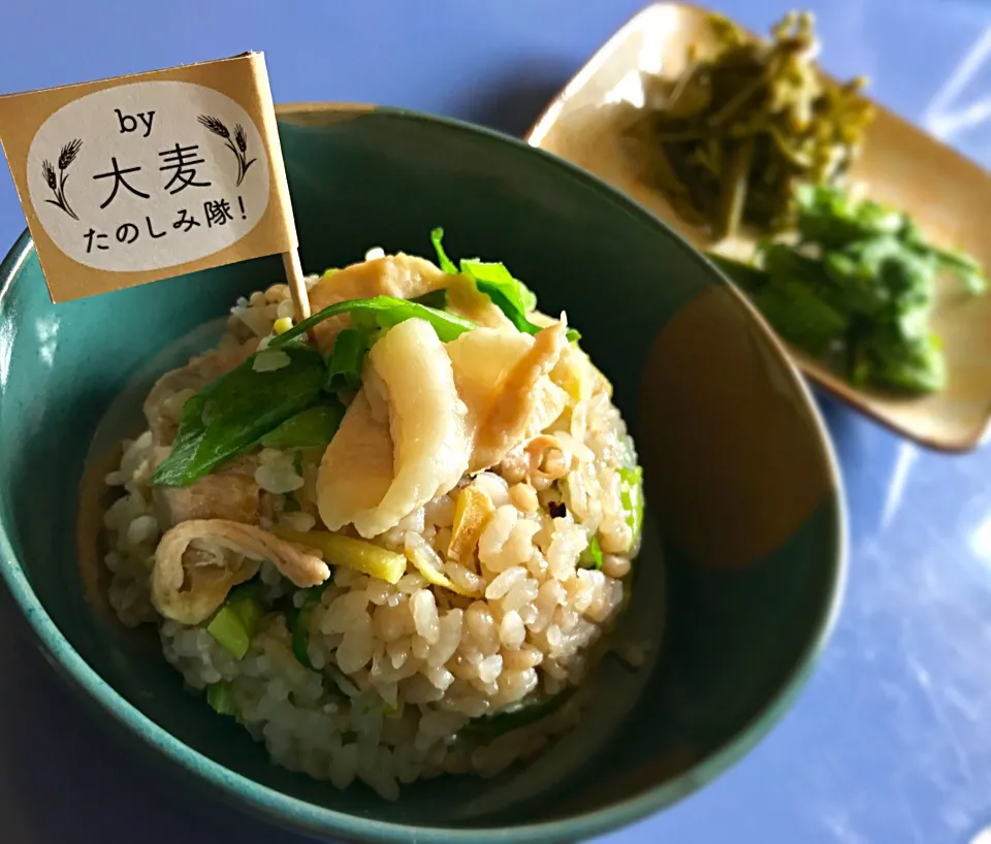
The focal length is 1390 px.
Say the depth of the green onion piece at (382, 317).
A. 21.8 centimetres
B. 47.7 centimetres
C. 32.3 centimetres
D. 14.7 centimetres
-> A. 21.8 centimetres
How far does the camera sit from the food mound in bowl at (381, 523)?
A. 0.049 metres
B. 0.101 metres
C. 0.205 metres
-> C. 0.205 metres
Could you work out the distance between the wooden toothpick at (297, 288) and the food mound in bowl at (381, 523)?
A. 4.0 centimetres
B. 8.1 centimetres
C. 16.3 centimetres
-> A. 4.0 centimetres
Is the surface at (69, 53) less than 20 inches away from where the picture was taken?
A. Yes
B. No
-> A. Yes
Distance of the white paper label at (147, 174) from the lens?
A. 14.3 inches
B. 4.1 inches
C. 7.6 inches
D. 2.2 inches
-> C. 7.6 inches
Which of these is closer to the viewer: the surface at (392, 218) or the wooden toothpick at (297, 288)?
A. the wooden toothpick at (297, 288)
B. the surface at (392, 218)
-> A. the wooden toothpick at (297, 288)
